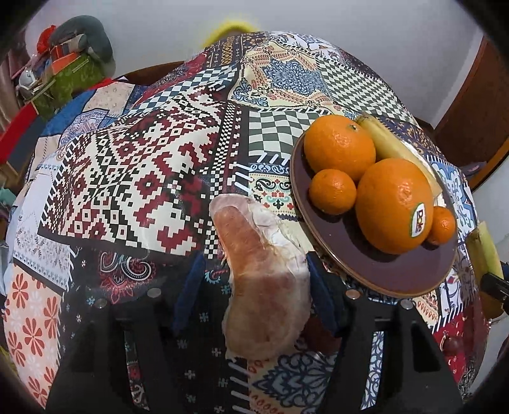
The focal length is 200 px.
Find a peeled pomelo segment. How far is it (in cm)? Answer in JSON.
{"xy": [263, 280], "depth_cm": 10.1}
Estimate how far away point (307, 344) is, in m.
0.092
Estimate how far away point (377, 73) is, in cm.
106.0
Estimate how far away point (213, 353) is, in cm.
8.4
